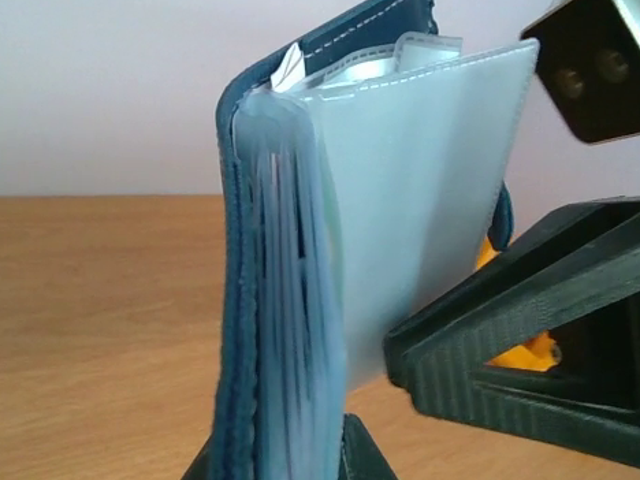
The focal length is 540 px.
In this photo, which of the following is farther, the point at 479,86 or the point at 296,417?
the point at 479,86

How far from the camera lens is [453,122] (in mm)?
111

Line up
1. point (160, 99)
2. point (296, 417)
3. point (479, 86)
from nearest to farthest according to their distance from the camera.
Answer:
point (296, 417)
point (479, 86)
point (160, 99)

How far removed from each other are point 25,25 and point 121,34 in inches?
3.19

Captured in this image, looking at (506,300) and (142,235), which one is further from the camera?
(142,235)

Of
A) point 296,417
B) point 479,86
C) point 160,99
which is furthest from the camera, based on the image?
point 160,99

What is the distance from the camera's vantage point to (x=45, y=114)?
19.51 inches

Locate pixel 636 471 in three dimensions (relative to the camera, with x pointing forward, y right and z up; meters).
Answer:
(0.618, 0.359, -0.263)

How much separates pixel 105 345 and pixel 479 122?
41.0 centimetres

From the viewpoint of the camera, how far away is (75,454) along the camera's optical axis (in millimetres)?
367

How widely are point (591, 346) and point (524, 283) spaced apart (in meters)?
0.036

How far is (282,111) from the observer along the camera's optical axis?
80mm

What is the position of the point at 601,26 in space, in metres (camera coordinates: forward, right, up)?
(0.141, 0.071, 0.054)

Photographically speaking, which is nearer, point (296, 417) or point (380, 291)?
point (296, 417)

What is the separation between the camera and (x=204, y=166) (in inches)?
25.44

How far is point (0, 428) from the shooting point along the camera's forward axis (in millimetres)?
358

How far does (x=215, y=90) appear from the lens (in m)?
0.582

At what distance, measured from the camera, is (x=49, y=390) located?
395 mm

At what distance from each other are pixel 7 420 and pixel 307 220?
1.274ft

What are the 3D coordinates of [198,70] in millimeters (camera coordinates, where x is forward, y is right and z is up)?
(554, -126, 176)

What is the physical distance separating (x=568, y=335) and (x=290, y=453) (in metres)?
0.115

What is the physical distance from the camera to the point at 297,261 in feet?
0.236

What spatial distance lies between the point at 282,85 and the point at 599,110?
0.353ft
